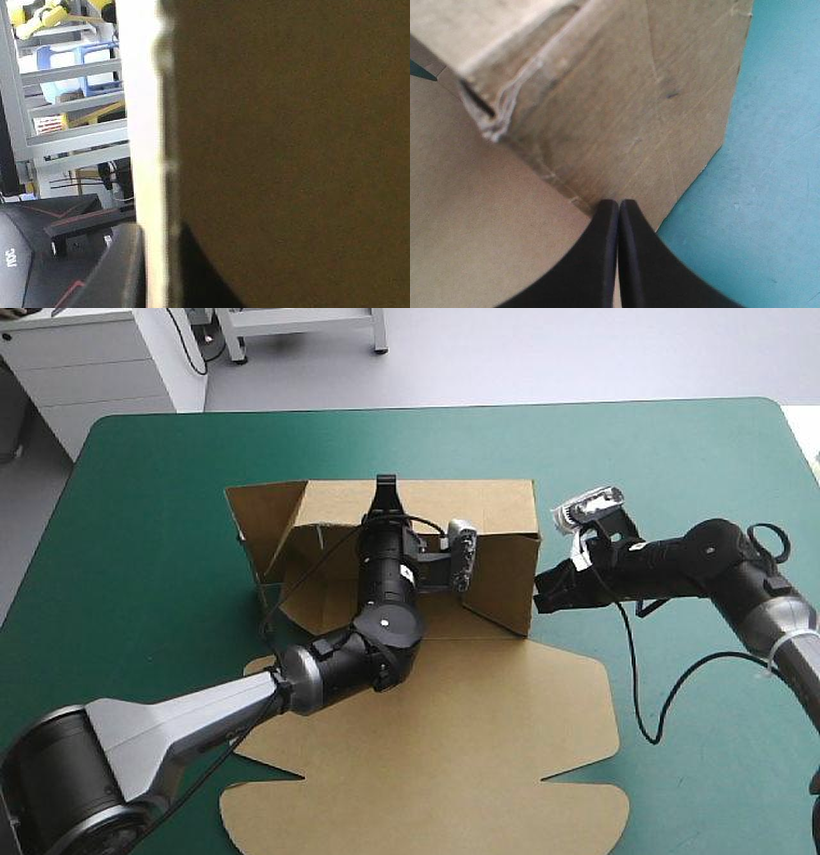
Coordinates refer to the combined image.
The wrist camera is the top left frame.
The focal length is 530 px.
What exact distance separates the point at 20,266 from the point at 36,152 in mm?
458

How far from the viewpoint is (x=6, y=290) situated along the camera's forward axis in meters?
1.44

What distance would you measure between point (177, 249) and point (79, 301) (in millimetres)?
24

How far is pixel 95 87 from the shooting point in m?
3.69

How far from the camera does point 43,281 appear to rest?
1476mm

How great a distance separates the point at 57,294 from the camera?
144.6cm

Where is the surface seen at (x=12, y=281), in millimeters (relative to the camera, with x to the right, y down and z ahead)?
(-535, 355, 1468)

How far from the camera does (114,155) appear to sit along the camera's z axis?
2.10m

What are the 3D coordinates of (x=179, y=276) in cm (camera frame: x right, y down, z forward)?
(-0.4, 2.1, 9.3)

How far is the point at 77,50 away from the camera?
4361 millimetres

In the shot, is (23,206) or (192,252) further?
(23,206)

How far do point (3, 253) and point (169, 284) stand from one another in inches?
63.01

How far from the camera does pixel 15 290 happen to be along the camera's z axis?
4.739 feet

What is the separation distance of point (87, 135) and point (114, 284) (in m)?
1.88

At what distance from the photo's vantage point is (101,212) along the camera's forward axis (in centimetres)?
164.7

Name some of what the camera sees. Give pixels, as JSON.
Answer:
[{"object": "box", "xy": [326, 105]}]

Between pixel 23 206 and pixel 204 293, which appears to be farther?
pixel 23 206
